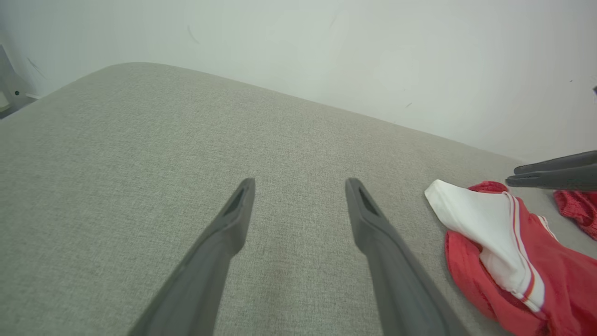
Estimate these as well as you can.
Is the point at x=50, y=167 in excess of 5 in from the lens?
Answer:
Yes
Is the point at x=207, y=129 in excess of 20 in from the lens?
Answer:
No
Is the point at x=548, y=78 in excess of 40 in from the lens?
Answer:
No
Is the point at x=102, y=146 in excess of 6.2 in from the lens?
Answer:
Yes
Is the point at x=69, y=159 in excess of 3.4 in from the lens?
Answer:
Yes
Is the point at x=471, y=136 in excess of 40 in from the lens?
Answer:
No
